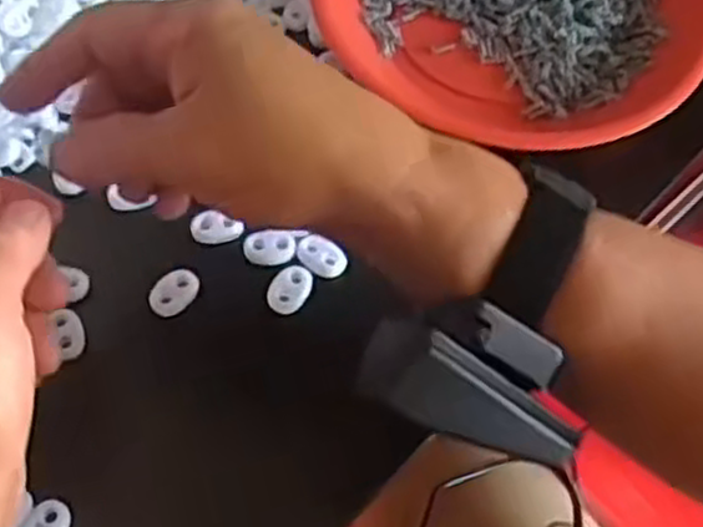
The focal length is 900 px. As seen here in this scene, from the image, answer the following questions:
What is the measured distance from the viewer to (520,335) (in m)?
0.281

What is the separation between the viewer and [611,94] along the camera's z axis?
444mm

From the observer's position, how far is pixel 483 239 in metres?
0.280

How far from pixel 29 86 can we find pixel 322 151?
0.371 feet

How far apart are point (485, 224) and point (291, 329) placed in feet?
0.539

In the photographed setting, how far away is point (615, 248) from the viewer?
28.9 centimetres

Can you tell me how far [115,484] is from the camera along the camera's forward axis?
0.396m

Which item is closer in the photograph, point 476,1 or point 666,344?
point 666,344

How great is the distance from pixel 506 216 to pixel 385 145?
0.043 meters

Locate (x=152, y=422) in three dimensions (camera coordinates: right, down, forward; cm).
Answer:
(-9.1, 7.3, 40.7)

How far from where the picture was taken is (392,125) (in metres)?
0.286

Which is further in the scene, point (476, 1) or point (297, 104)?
point (476, 1)

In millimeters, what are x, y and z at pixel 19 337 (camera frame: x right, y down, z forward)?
(-99, 22, 264)

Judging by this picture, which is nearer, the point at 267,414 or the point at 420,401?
the point at 420,401

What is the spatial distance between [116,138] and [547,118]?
0.223 m

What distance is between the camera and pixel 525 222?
285 millimetres

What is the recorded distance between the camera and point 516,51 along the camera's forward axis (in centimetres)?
45.7

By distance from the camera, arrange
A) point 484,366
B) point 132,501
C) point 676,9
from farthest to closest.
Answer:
point 676,9, point 132,501, point 484,366

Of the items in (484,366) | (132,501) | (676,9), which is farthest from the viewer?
(676,9)

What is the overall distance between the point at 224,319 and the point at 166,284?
4.8 centimetres

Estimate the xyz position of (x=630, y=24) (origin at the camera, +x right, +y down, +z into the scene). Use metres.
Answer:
(0.139, -0.120, 0.467)

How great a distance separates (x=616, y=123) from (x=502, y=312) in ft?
0.575

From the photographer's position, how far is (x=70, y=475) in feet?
1.270
